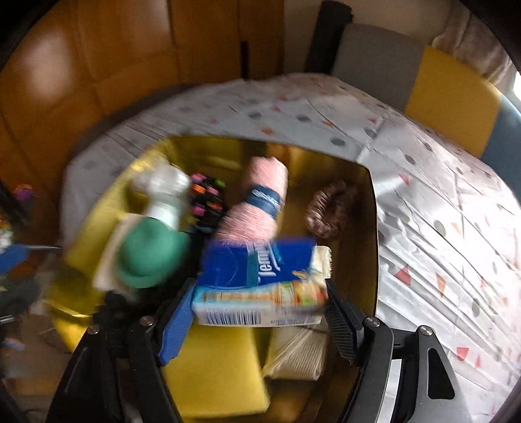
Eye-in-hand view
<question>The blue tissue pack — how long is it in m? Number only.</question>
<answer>0.062</answer>
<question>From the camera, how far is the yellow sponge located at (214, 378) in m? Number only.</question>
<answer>0.102</answer>
